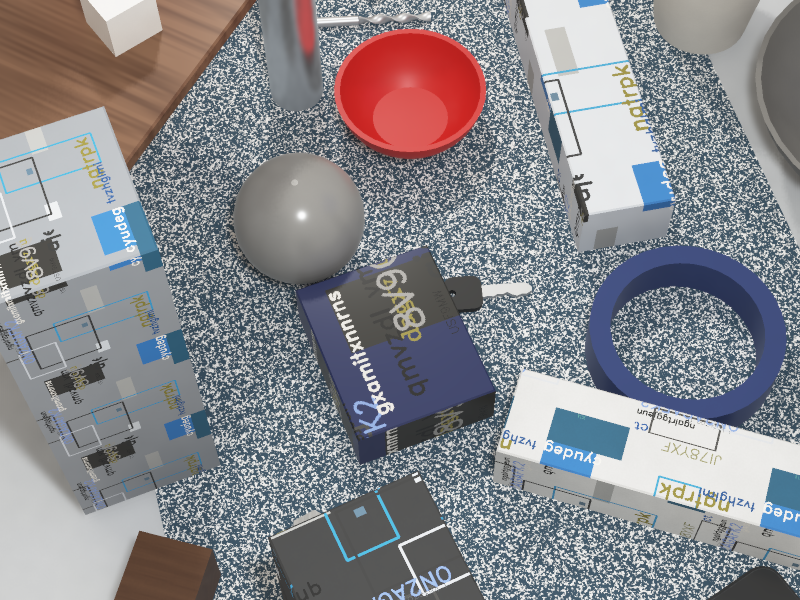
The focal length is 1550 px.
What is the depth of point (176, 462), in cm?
73.6
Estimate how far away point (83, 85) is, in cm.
68.7
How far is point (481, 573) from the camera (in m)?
0.730
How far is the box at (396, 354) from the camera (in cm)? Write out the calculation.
Real span ≈ 9.2 cm
Endpoints: (361, 268), (431, 437)
Span in the image = √((431 − 361)² + (437 − 268)²) = 183 px
Depth = focal length × real span ÷ span in the image = 1550 × 9.2 ÷ 183 = 77.9 cm
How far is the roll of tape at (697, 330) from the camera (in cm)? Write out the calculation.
Real span ≈ 9.7 cm
Endpoints: (593, 302), (784, 355)
Span in the image = √((784 − 593)² + (355 − 302)²) = 198 px
Depth = focal length × real span ÷ span in the image = 1550 × 9.7 ÷ 198 = 75.9 cm
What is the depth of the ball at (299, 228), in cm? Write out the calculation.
Real span ≈ 6.5 cm
Endpoints: (299, 152), (299, 283)
Span in the image = 283 − 152 = 131 px
Depth = focal length × real span ÷ span in the image = 1550 × 6.5 ÷ 131 = 76.9 cm
